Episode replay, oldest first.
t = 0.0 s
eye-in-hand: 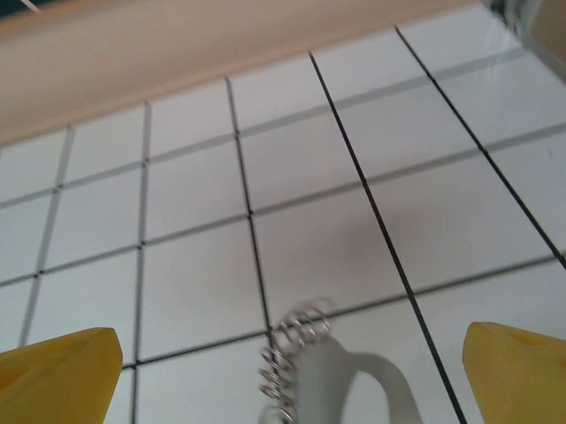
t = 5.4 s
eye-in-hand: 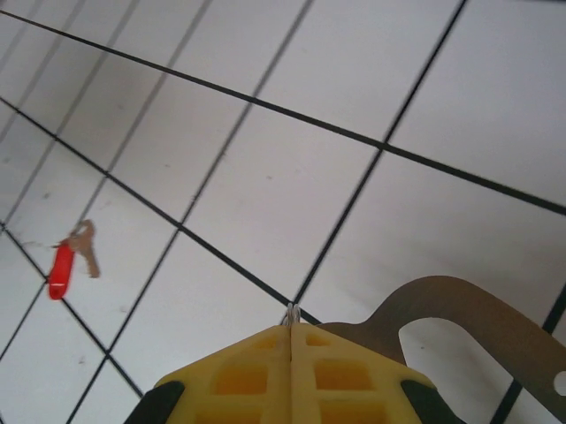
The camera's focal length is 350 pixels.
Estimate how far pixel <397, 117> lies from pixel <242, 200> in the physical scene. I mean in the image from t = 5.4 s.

Close to 103 millimeters.

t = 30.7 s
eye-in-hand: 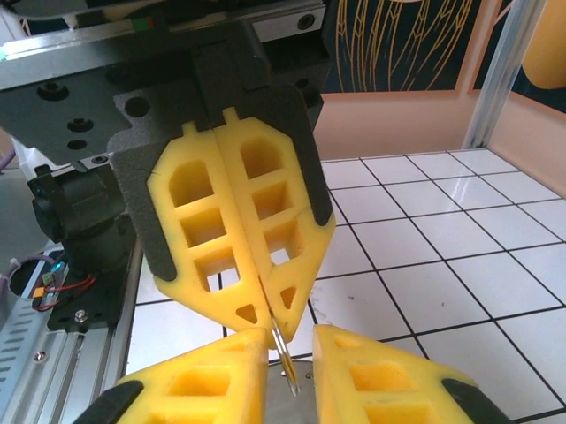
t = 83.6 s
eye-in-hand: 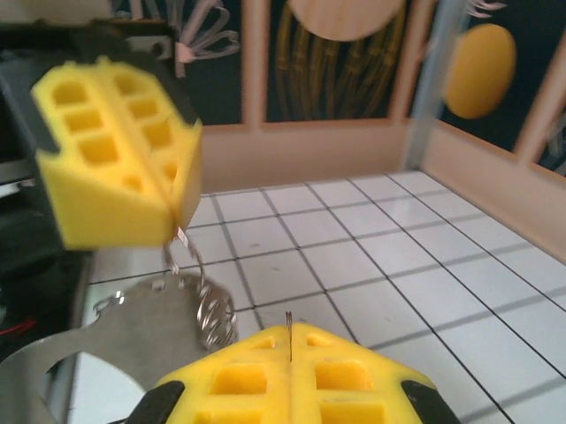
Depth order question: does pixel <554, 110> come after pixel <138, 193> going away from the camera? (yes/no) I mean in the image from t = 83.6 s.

yes

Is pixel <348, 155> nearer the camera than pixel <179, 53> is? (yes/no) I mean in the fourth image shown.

no

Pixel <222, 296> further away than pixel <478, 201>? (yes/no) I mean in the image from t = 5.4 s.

yes

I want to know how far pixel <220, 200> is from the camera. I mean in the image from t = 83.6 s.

Looks like 665 millimeters.

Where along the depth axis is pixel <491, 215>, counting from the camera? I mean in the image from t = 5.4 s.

The camera is 159 millimeters from pixel <491, 215>.

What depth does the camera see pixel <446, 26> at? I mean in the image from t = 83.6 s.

728 millimeters.

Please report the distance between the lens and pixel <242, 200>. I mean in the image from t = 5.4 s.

Estimated at 222 millimeters.

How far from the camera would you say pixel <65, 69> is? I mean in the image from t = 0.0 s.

I'd estimate 399 millimeters.

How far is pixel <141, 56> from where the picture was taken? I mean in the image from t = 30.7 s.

About 88 millimeters from the camera.

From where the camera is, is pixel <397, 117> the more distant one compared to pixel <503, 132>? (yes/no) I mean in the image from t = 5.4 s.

yes

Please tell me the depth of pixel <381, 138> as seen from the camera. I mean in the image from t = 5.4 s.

Pixel <381, 138> sits about 192 millimeters away.

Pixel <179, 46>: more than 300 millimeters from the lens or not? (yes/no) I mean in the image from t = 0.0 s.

yes

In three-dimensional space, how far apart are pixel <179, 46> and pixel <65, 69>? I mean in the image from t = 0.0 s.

Around 135 millimeters, point to point.

